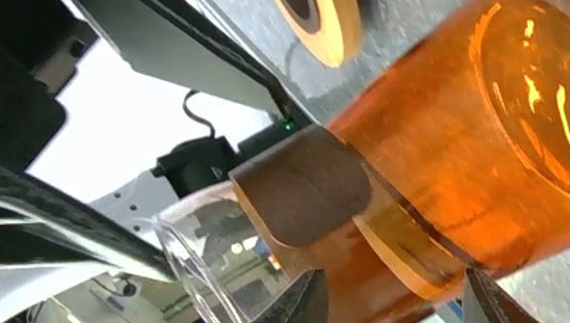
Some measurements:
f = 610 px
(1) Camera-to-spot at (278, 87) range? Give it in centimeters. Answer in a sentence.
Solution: I'd estimate 18.9 centimetres.
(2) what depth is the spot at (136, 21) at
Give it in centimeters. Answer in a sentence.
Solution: Its depth is about 19.4 centimetres.
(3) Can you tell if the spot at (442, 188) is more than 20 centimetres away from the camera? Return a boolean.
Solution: False
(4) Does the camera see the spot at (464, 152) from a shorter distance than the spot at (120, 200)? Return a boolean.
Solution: True
